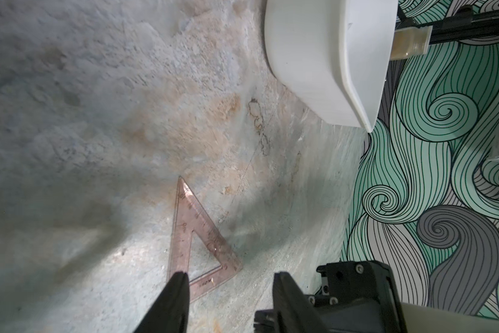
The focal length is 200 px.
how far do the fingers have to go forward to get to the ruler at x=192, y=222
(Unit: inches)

1.8 inches

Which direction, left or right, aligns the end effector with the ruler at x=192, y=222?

Left

